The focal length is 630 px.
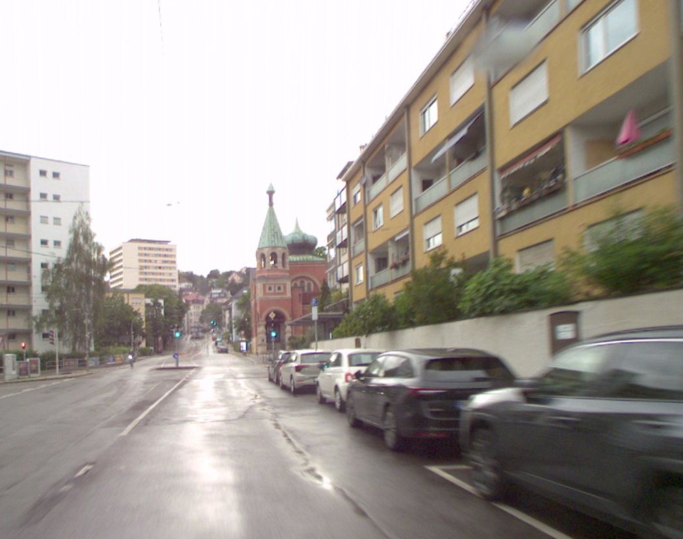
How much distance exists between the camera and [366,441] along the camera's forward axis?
10823 mm

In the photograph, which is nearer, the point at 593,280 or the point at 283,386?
the point at 593,280

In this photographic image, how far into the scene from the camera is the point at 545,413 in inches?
225

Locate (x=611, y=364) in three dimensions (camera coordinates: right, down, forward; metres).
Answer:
(1.90, 0.72, 5.18)

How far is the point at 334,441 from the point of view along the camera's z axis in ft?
35.4

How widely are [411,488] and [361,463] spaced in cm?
155

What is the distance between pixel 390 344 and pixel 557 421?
21704mm

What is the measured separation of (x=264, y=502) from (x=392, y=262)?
32532 millimetres

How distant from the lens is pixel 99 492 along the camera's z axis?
259 inches

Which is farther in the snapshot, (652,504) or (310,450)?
(310,450)

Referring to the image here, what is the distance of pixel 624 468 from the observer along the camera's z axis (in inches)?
181

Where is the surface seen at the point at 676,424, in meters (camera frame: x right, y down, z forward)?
(1.93, 0.95, 4.28)

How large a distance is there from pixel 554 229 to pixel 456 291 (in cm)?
358

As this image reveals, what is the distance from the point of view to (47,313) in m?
70.3

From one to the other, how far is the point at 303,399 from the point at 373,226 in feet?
77.4

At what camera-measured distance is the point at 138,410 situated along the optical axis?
1618 cm

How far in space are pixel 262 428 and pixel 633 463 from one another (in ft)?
29.7

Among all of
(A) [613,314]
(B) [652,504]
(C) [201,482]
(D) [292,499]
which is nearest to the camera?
(B) [652,504]

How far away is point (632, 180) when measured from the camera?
1859 centimetres

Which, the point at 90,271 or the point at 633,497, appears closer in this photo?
the point at 633,497

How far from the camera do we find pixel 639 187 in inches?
712

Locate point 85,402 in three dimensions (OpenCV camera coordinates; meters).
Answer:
(-8.07, 4.10, 18.35)

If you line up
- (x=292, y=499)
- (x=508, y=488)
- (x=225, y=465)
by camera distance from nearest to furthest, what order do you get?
(x=508, y=488)
(x=292, y=499)
(x=225, y=465)
